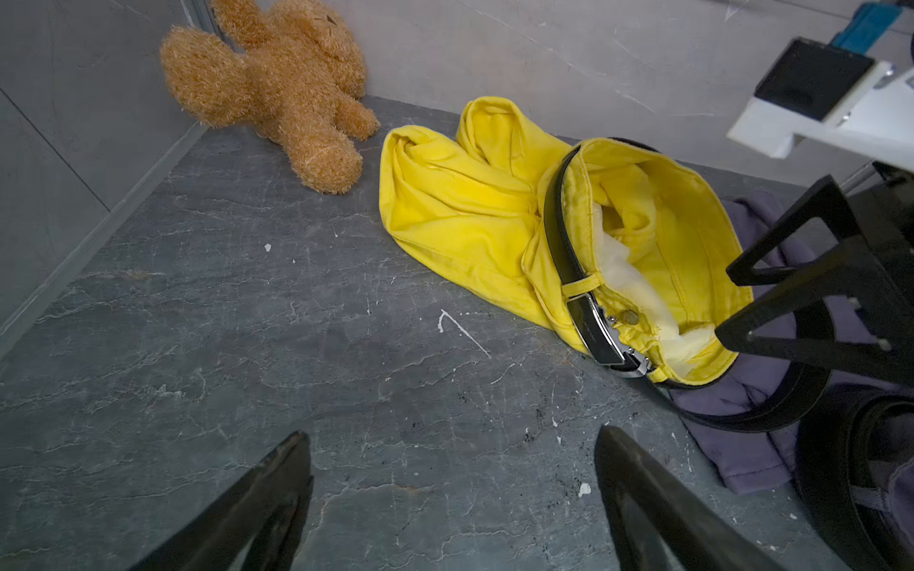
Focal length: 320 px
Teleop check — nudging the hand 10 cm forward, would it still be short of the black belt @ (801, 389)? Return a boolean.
true
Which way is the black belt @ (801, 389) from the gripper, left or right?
right
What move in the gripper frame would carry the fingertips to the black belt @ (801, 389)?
right 32.9 cm / down 14.3 cm / forward 16.1 cm
